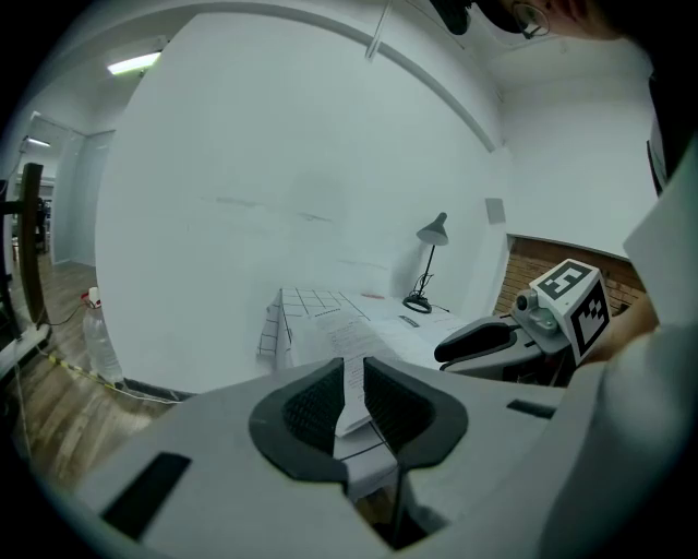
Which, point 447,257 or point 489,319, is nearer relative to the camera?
point 489,319

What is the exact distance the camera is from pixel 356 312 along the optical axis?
548 millimetres

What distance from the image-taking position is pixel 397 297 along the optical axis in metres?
0.88

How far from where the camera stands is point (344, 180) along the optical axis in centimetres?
63.0

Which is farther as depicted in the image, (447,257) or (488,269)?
(488,269)

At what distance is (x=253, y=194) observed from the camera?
516 millimetres

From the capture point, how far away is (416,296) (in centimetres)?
85.8

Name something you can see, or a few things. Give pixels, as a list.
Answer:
- book (343, 326)

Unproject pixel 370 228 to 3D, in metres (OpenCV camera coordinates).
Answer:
(0.095, -0.228, 0.736)

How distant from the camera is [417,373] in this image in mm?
71

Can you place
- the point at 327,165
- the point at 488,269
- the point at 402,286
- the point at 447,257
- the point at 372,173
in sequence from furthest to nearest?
the point at 488,269, the point at 447,257, the point at 402,286, the point at 372,173, the point at 327,165

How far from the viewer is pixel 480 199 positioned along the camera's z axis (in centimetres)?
104.0

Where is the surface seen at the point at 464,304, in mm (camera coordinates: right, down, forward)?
(994, 224, 1258)

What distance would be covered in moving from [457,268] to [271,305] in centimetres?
121.8

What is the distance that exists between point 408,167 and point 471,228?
736 millimetres

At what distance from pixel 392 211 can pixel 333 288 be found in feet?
1.53

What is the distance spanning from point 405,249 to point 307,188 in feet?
1.86

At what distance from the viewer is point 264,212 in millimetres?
547
